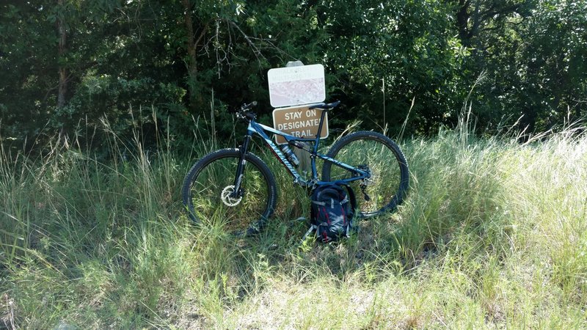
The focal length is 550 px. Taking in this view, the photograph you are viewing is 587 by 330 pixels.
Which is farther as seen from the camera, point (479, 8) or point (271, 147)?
point (479, 8)

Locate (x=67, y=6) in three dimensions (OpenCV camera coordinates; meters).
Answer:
(-2.04, -1.44, 4.97)

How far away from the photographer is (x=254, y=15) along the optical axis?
613 cm

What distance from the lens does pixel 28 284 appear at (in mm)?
3555

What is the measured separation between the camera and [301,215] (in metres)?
4.57

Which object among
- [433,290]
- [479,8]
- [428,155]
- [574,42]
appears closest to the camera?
[433,290]

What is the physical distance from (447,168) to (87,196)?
3.10 meters

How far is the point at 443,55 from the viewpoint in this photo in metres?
9.15

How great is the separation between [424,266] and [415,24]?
5.88 metres

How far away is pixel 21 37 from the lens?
5.72 meters

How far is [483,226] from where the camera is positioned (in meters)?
3.90

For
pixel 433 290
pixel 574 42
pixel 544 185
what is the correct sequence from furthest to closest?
pixel 574 42
pixel 544 185
pixel 433 290

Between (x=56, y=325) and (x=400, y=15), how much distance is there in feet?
22.8

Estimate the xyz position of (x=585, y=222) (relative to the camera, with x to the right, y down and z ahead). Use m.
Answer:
(1.94, 0.38, 3.66)

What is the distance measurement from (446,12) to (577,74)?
11.1 ft

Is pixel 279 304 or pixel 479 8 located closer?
pixel 279 304

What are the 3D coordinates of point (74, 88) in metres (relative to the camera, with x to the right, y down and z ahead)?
(-2.67, -0.93, 6.69)

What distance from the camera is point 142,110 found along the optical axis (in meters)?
6.56

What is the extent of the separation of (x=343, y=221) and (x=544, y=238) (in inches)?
54.5

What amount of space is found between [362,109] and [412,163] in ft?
12.9

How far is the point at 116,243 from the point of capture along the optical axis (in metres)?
4.16

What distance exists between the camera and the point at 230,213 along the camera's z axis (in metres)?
4.50

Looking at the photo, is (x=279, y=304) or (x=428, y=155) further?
(x=428, y=155)
